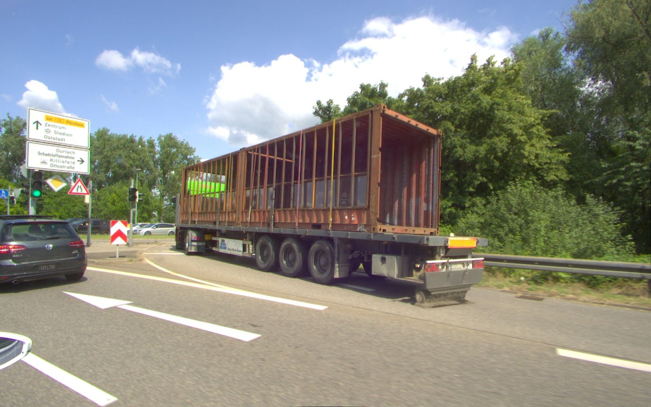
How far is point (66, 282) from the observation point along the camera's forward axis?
291 inches

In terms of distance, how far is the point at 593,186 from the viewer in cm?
2000

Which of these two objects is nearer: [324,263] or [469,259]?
[469,259]

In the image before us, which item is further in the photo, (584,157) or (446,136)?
(584,157)

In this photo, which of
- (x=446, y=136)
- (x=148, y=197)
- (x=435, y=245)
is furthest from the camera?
(x=148, y=197)

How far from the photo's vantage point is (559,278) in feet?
27.3

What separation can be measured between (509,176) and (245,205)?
54.7ft

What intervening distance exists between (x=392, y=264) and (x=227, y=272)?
16.6 feet

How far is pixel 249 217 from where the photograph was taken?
10.8 m

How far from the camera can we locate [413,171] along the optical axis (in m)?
9.09

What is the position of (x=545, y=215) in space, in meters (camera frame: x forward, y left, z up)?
(14.06, -9.26, -0.23)

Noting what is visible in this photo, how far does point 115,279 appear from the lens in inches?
308

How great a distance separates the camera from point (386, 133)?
22.2 ft

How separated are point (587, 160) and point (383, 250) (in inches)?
789

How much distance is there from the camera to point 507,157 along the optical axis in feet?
66.5

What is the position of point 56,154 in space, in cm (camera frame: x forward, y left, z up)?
(1447, 1170, 229)

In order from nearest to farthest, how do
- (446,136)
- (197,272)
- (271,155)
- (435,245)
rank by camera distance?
(435,245) → (446,136) → (197,272) → (271,155)

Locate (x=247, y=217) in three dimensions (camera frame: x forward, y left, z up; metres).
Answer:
(10.80, 2.55, -0.24)

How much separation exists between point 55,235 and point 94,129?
37.0 ft

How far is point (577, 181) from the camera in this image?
20.0 meters

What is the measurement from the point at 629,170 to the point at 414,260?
18503 mm

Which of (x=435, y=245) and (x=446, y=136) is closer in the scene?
(x=435, y=245)

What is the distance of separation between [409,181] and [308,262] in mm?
3462
